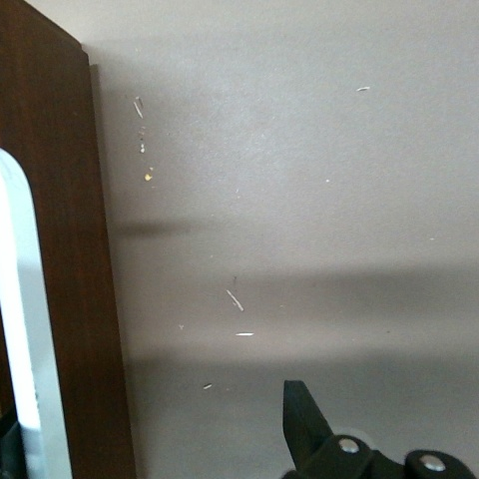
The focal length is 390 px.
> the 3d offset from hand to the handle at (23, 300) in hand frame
left 1.6 inches, then up 1.9 inches, then back 1.8 inches
